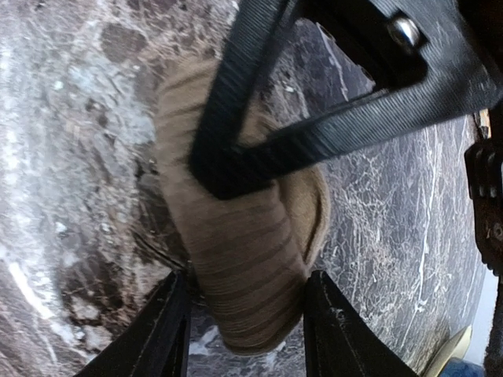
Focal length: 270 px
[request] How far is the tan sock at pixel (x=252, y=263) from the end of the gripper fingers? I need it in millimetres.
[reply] 11 mm.
